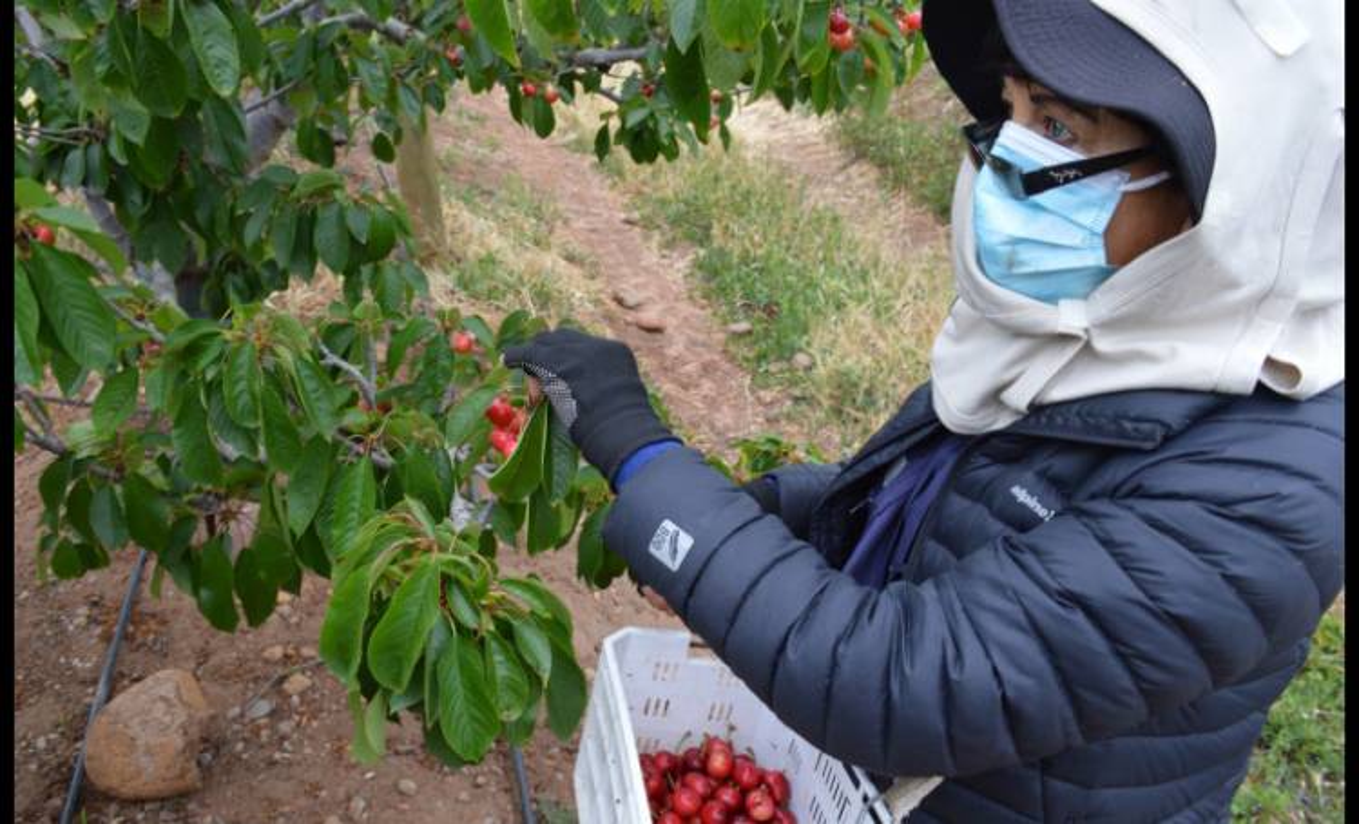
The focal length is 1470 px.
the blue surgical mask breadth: 0.157m
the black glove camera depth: 1.209m
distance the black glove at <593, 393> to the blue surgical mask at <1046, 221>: 0.387m
